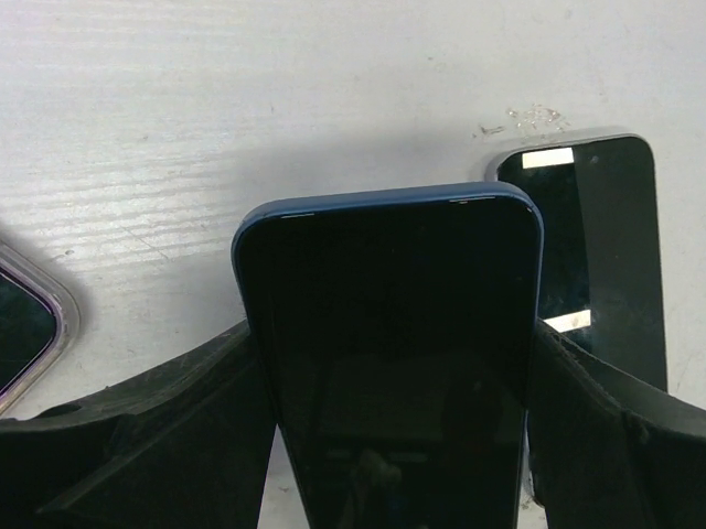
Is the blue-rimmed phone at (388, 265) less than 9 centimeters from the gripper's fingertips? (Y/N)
Y

